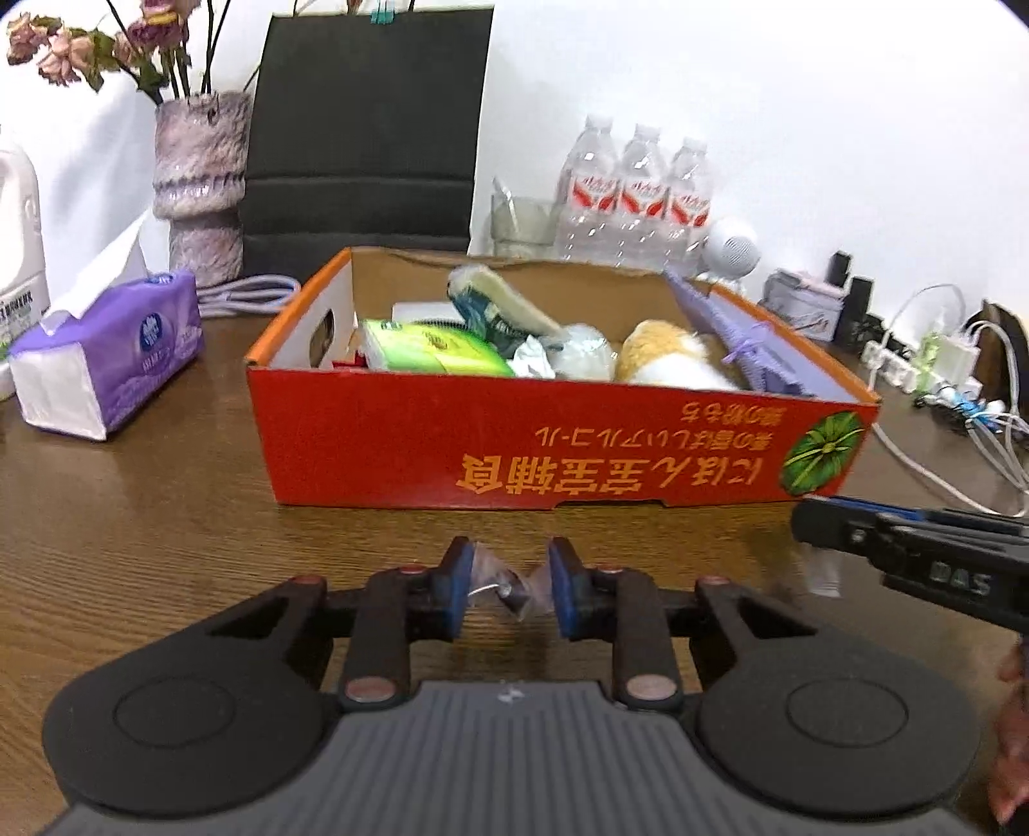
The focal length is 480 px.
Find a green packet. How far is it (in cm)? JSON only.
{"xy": [394, 346], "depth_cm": 21.3}
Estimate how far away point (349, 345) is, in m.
0.359
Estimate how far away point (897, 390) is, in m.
0.478
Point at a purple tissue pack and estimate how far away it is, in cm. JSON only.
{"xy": [145, 314], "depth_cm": 24.1}
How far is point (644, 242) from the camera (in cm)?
55.9
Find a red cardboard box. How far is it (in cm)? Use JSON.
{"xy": [352, 436], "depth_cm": 18.5}
